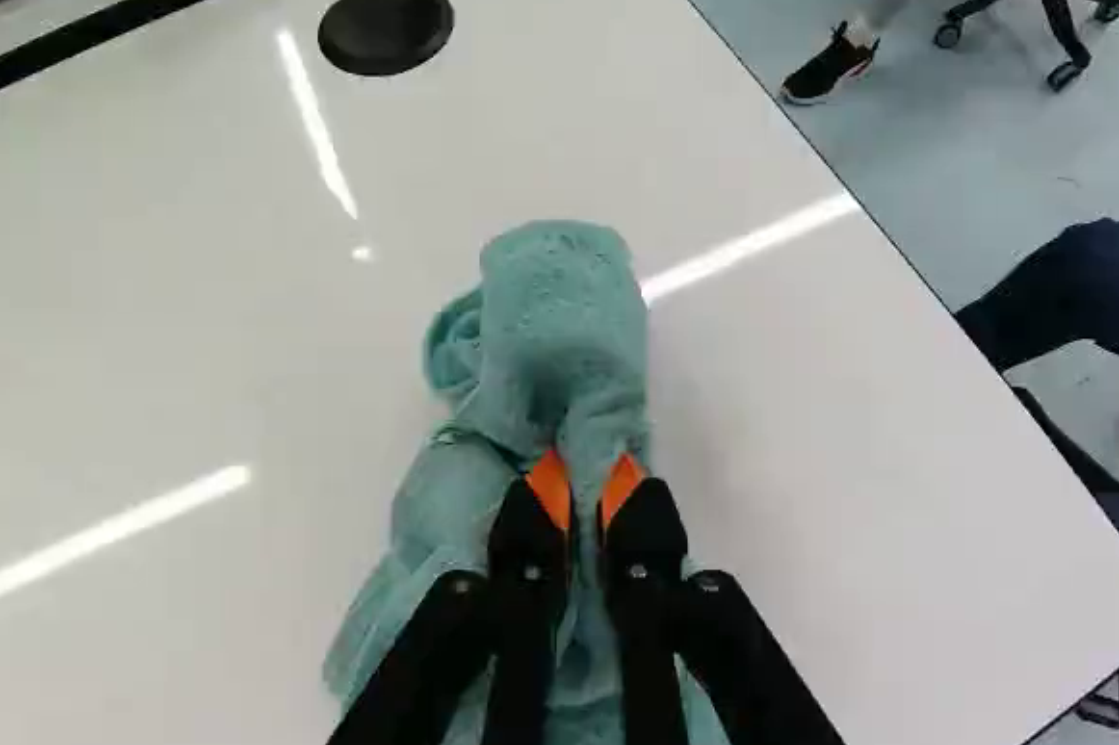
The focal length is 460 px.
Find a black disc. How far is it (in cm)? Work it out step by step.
Location: (386, 25)
Endpoints: (320, 26), (451, 26)
Size in the image = 451 - 320 = 131 px
True size ≈ 8.8 cm
Distance from the camera = focal length · true size / size in the image = 460 · 8.8 / 131 = 30.9 cm
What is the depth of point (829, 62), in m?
1.233
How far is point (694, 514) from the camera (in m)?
0.208
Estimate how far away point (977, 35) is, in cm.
133.9
